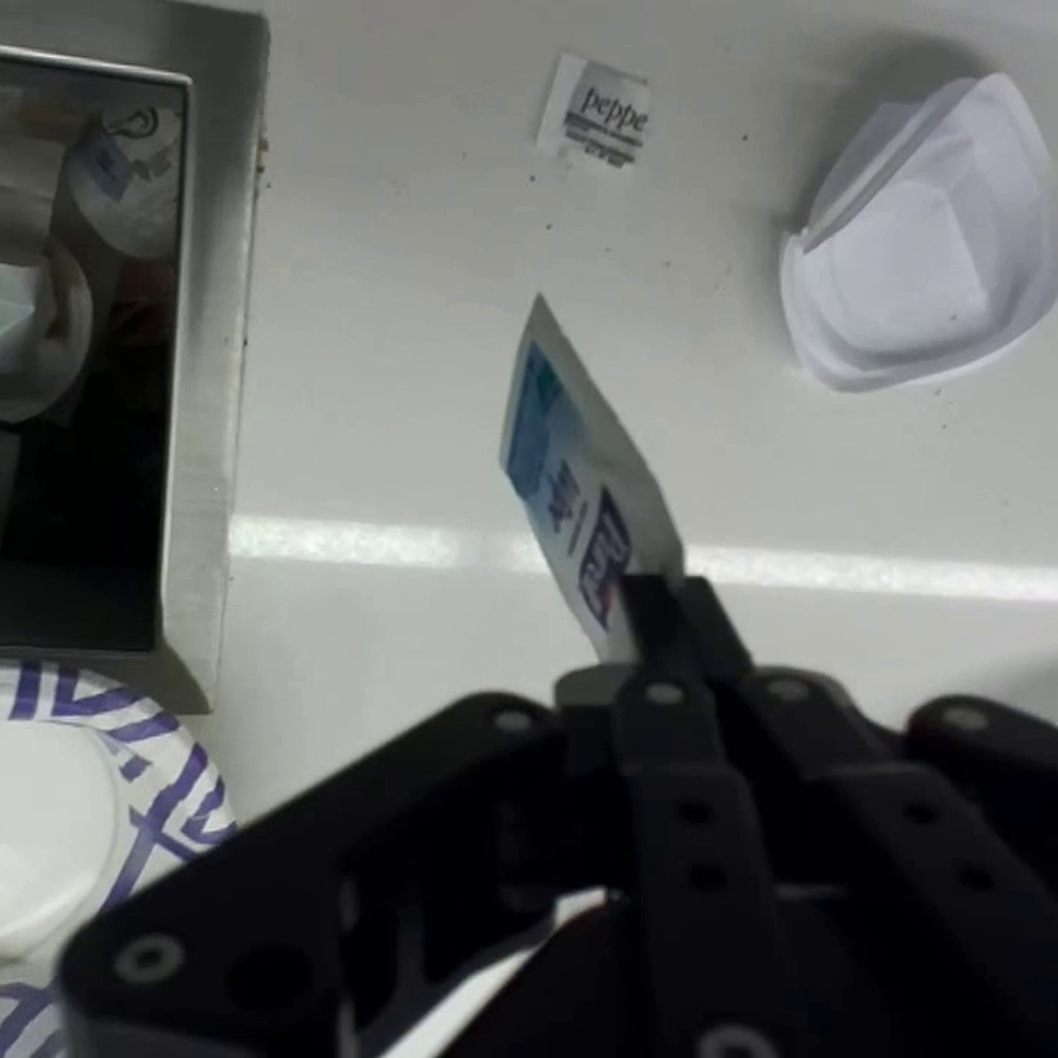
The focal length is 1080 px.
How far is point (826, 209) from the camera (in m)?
0.294
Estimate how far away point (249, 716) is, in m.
0.318
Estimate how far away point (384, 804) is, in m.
0.105
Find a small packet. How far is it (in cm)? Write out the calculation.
Pixel: (595, 115)
Edge pixels: (548, 100), (646, 130)
Size in pixels = sqrt((646 - 548)^2 + (130 - 100)^2) = 102 px
Real size ≈ 2.8 cm
Depth = focal length * real size / size in pixels = 1080 * 2.8 / 102 = 29.6 cm
